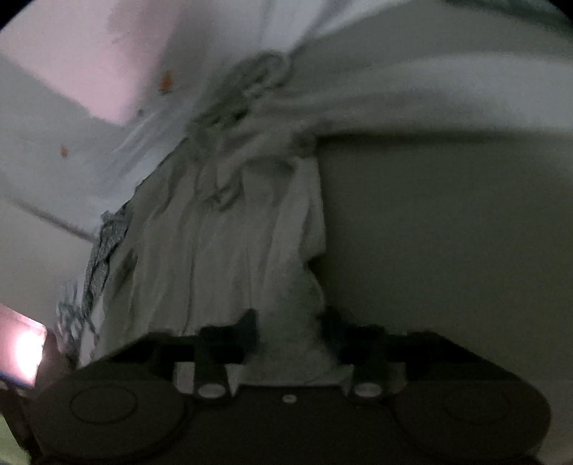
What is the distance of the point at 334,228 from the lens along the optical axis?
0.199 m

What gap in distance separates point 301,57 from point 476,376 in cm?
57.0

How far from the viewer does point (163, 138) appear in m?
0.611

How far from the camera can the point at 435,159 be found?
161 mm

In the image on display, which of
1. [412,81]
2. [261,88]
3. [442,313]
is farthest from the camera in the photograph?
[261,88]

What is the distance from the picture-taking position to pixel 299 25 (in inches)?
15.52

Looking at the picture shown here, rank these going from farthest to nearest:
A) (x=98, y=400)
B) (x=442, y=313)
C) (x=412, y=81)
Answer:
(x=412, y=81)
(x=442, y=313)
(x=98, y=400)

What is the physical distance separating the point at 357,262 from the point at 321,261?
0.092 ft

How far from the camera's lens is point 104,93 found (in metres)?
0.457

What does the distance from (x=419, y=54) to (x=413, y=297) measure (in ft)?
0.968

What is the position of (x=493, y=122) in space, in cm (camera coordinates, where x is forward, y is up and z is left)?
(13.4, 9.1, -14.7)

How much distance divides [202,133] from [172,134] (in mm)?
267

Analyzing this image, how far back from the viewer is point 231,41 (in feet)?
1.382

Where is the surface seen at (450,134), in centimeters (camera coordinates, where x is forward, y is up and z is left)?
(15.9, 8.4, -11.9)

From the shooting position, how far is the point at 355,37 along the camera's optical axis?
353 millimetres

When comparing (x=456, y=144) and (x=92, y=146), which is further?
(x=92, y=146)

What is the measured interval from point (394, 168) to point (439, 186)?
0.039 meters

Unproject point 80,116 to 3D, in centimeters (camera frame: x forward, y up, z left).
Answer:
(48.9, 36.0, 57.9)

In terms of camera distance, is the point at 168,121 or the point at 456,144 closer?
the point at 456,144

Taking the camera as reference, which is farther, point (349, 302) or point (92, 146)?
point (92, 146)

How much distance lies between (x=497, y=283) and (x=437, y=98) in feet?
0.544

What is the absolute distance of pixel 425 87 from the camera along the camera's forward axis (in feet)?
0.637

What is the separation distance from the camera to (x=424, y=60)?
22.0 cm
